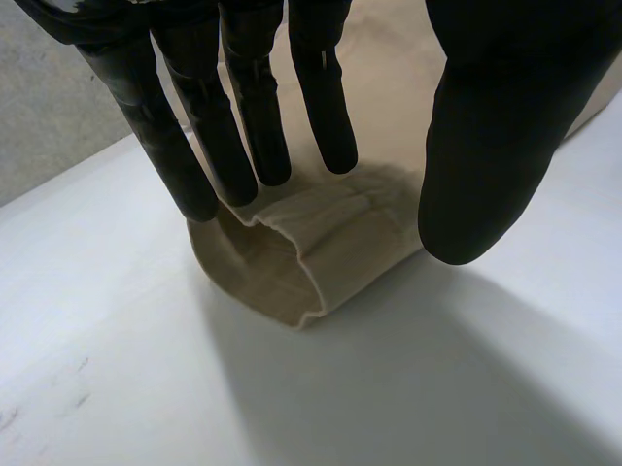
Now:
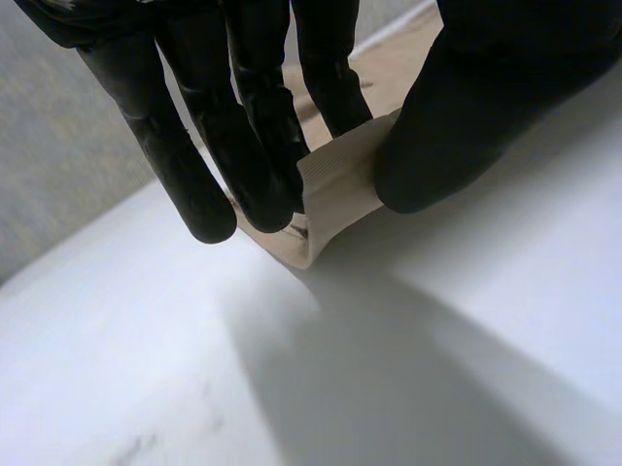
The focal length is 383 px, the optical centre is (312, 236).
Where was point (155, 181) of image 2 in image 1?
[113, 145]
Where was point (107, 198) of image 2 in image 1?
[59, 160]
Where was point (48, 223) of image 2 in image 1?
out of view
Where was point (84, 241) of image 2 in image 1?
[28, 203]
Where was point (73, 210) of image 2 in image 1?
[20, 169]
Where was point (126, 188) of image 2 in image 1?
[81, 151]
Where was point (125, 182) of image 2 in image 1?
[80, 144]
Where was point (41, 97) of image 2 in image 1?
out of view
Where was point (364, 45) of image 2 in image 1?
hidden
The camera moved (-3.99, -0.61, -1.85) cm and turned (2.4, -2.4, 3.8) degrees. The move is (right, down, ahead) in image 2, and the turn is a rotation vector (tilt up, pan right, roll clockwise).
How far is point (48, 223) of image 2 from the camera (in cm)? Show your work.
Match in image 1: out of view, so can't triangulate
Depth ≈ 64.2 cm
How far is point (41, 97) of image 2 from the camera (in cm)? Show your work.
Match in image 1: out of view, so can't triangulate
Depth ≈ 58.2 cm
